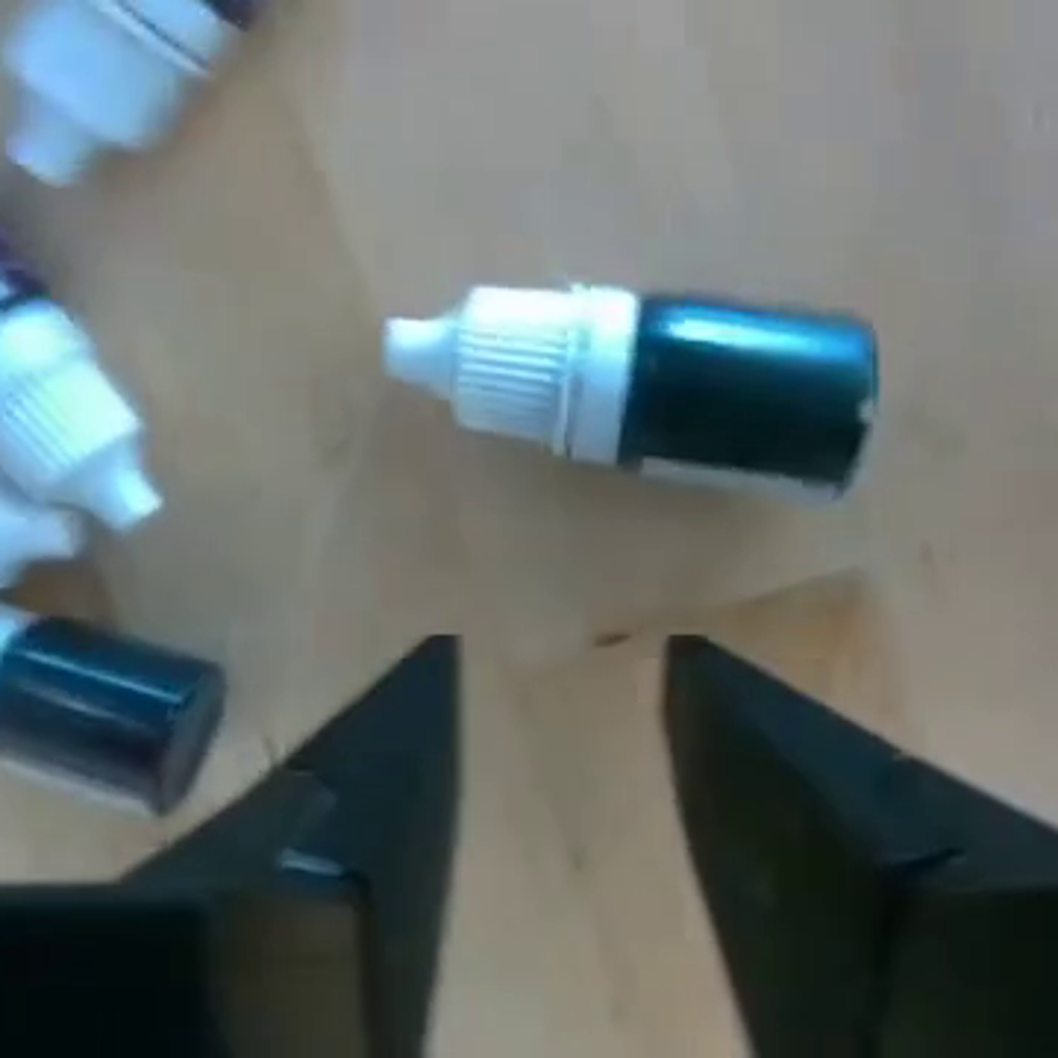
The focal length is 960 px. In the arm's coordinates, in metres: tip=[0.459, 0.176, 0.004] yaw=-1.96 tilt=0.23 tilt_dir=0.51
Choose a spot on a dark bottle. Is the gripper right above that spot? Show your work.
Dark bottle: at (659, 383)
Where the gripper would land: (592, 663)
Gap right in the picture ≈ 0.006 m
Gap up in the picture ≈ 0.035 m
Picture right, in the arm's axes = (cos(yaw), sin(yaw)) = (cos(-1.96), sin(-1.96)) = (-0.379, -0.925)
Picture up, in the arm's axes = (-sin(yaw), cos(yaw)) = (0.925, -0.379)
Move = gap right * picture right + gap up * picture up = 0.006 * (-0.379, -0.925) + 0.035 * (0.925, -0.379) = (0.030, -0.019) m
Goal = tip + move = (0.459, 0.176) + (0.030, -0.019) = (0.489, 0.157) m
Length of the move = sqrt(0.030^2 + (-0.019)^2) = 0.036 m
Lined up (within 0.02 m)? 0.036 >= 0.02, so no
